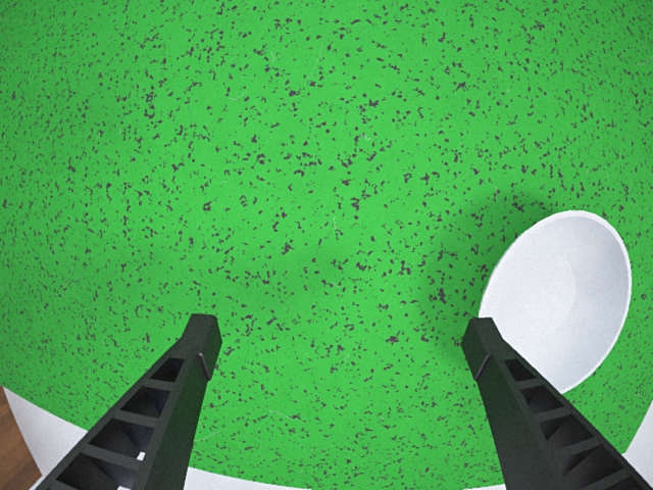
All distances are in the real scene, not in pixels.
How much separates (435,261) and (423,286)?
1.5 centimetres

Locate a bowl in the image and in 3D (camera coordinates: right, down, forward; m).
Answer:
(561, 295), at (0.150, 0.032, 0.174)

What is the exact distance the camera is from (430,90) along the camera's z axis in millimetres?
164

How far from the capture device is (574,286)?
6.80 inches

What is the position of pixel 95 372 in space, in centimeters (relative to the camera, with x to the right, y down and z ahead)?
(-18.6, 10.2, 20.9)

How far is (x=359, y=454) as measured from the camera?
0.674ft

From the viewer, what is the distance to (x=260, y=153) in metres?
0.17

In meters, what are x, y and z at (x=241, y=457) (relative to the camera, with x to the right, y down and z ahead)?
(-0.065, 0.162, 0.212)

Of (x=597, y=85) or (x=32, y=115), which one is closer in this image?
(x=597, y=85)

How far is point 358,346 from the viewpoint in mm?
191

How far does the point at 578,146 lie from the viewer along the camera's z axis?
16.2 cm

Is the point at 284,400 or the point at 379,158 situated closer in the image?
the point at 379,158

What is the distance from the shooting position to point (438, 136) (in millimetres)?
168

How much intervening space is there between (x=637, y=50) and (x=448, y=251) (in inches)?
9.11

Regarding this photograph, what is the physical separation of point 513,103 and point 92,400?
383mm

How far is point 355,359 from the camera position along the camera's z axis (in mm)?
192

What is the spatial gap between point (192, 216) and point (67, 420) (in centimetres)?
26.0
